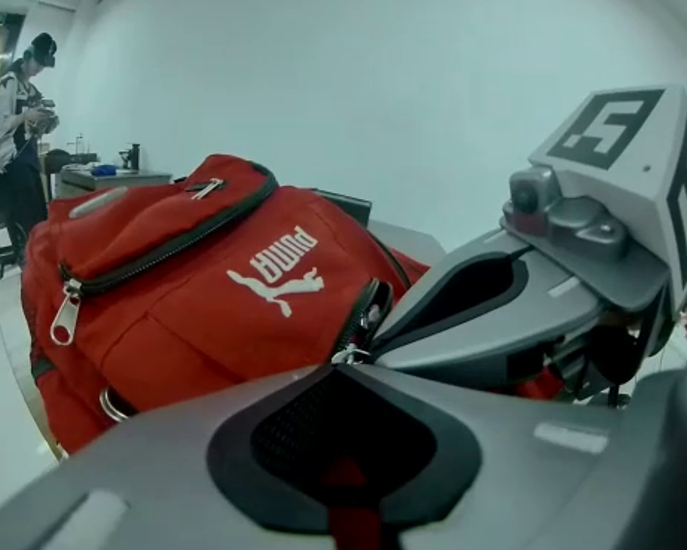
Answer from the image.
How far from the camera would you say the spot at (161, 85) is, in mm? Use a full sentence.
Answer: In camera coordinates, the spot at (161, 85) has a depth of 855 mm.
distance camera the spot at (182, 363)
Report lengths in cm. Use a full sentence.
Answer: The spot at (182, 363) has a depth from the camera of 8.9 cm.
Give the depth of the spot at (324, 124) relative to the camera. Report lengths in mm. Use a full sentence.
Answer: The range from the camera to the spot at (324, 124) is 833 mm.
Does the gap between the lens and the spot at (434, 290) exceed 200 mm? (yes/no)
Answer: no
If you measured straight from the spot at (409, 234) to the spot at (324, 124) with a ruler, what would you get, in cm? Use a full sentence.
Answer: The distance from the spot at (409, 234) to the spot at (324, 124) is 58.7 cm.
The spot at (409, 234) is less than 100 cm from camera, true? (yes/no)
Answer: yes
